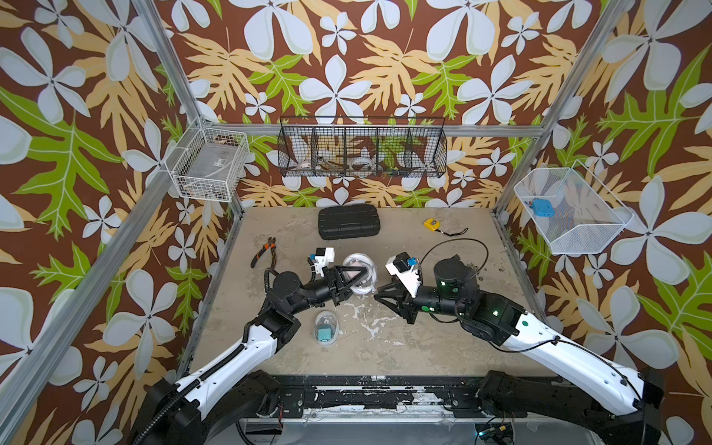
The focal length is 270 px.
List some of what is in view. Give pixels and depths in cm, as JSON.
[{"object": "teal charger", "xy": [324, 335], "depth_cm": 85.2}, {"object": "blue object in basket", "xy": [544, 208], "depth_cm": 87.2}, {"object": "yellow tape measure", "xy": [432, 224], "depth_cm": 116.0}, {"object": "orange black pliers", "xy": [271, 244], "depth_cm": 109.6}, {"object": "black hard case", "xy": [336, 221], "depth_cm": 111.7}, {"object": "white wire basket", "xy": [207, 164], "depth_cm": 86.7}]
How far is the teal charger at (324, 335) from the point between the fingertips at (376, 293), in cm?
30.2
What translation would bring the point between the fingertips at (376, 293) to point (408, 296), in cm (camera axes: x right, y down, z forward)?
5.9, -1.2, -8.8
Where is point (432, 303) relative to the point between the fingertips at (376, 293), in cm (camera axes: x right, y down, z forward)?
10.9, 0.3, -9.4
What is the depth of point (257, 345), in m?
0.53
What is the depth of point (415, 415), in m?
0.75
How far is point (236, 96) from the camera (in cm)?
88.0
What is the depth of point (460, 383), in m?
0.81
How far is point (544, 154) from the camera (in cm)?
98.4
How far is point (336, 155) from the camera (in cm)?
102.0
